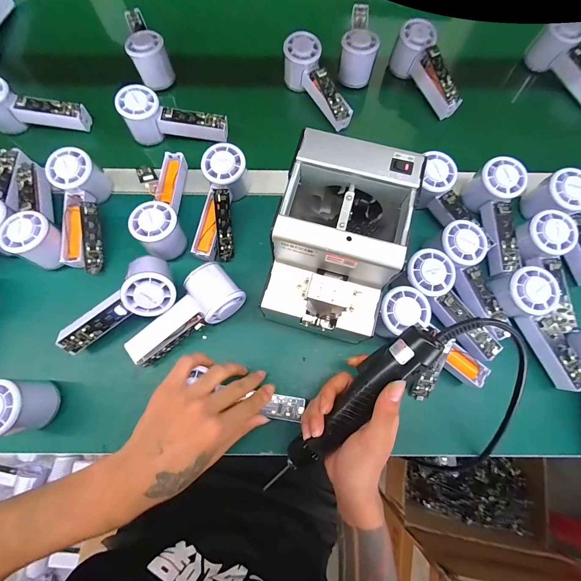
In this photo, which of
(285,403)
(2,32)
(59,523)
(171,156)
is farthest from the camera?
(2,32)

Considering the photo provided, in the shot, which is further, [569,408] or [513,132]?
[513,132]

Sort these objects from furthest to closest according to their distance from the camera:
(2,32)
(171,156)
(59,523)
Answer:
(2,32), (171,156), (59,523)

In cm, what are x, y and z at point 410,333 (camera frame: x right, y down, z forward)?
(11.3, 4.1, 29.0)

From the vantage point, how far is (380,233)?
1.196ft

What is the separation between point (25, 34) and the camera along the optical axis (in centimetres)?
58.0

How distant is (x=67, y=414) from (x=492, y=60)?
2.972 ft

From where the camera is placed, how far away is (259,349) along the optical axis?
1.292 ft

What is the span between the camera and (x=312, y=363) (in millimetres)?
386

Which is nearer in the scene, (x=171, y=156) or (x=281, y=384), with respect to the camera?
(x=281, y=384)

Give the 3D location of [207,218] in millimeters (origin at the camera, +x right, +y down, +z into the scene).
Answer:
(-112, -96, 409)

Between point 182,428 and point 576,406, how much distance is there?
0.454 meters

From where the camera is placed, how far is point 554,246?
371 millimetres

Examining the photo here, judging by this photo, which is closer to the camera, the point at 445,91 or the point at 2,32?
the point at 445,91

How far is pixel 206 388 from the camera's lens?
305 mm

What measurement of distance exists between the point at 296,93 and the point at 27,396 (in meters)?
0.570

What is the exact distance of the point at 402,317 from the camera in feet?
1.109

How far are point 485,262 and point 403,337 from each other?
0.733ft

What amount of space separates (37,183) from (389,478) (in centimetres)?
104.4

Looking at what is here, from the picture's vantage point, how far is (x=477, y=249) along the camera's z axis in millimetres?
368

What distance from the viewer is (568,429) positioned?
371 millimetres

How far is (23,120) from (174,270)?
35.9 centimetres

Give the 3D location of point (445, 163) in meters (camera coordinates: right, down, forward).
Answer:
(0.202, -0.166, 0.399)
